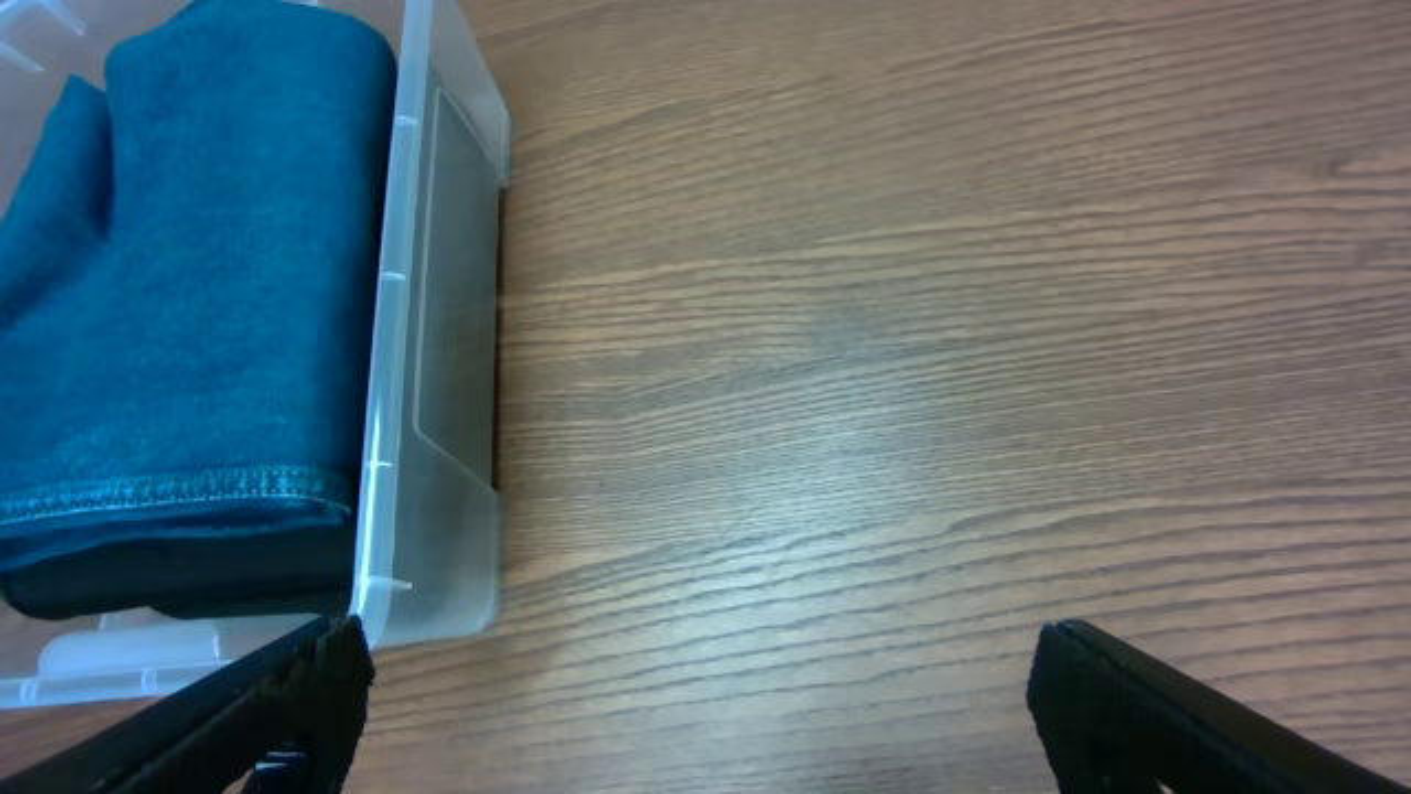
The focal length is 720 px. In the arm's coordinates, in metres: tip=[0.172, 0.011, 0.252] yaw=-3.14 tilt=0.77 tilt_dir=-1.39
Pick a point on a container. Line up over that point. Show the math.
Container: at (124, 653)
Going straight down, the gripper lands at: (793, 643)
Offset right in the image ≈ -0.285 m
Offset up in the image ≈ -0.008 m
Image right, in the arm's axes = (cos(yaw), sin(yaw)) = (cos(-3.14), sin(-3.14)) = (-1.000, -0.002)
Image up, in the arm's axes = (-sin(yaw), cos(yaw)) = (0.002, -1.000)
Move = offset right × image right + offset up × image up = -0.285 × (-1.000, -0.002) + (-0.008) × (0.002, -1.000) = (0.285, 0.009) m
Target = tip + move = (0.172, 0.011) + (0.285, 0.009) = (0.457, 0.020) m
Distance to move = √(0.285² + 0.009²) = 0.285 m
Lined up before the move (within 0.02 m)? 0.285 ≥ 0.02, so no
